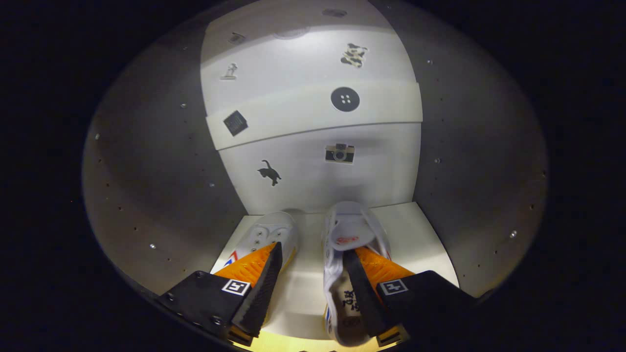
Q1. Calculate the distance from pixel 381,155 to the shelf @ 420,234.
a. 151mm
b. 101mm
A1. a

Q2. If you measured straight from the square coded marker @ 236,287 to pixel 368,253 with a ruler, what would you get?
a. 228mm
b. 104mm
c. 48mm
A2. b

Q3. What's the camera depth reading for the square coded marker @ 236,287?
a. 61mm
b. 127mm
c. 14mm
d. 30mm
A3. a

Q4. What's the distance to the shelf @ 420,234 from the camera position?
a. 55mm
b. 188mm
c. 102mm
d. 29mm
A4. b

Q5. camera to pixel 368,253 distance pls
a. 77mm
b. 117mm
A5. b

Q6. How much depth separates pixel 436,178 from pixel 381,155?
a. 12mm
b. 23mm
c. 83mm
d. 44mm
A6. d

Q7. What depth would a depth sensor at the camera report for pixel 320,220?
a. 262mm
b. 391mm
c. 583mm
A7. a

